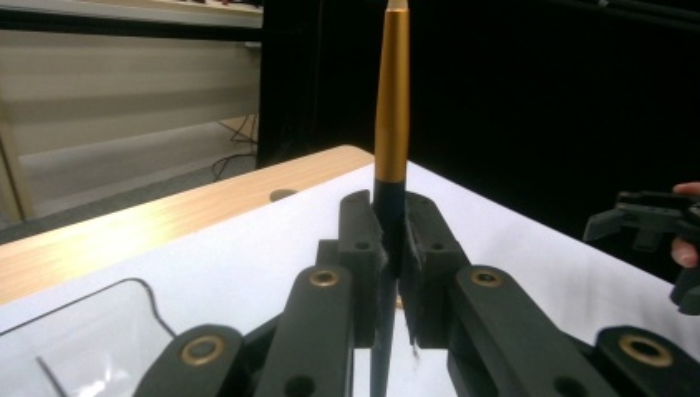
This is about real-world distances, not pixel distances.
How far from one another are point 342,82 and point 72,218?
3.711 ft

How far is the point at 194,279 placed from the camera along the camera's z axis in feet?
1.027

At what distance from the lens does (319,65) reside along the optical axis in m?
1.477

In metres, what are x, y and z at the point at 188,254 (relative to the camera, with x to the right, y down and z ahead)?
(-0.152, 0.053, 0.337)

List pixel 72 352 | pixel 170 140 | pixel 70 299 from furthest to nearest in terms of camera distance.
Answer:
pixel 170 140, pixel 70 299, pixel 72 352

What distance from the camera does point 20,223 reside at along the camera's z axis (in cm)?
121.3

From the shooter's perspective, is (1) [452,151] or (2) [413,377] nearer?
(2) [413,377]

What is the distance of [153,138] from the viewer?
177.3 centimetres

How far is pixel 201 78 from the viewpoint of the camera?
154.2cm

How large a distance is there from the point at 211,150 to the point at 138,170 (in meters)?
0.385

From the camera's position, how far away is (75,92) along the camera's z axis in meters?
1.180

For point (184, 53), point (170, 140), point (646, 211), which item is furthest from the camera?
point (170, 140)

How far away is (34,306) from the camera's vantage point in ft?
0.850

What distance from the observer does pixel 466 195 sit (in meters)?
0.580

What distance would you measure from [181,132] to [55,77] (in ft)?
2.467

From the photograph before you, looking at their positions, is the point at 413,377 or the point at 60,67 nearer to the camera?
the point at 413,377

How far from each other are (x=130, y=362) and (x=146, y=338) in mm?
13

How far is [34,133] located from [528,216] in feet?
5.251

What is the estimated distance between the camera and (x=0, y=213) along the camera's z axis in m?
1.196

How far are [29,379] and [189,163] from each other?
180.4 cm

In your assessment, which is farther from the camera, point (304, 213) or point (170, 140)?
point (170, 140)

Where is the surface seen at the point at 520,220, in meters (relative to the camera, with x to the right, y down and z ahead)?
(0.257, 0.033, 0.542)

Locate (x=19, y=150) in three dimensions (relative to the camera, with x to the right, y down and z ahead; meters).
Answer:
(-1.041, -0.151, 1.126)
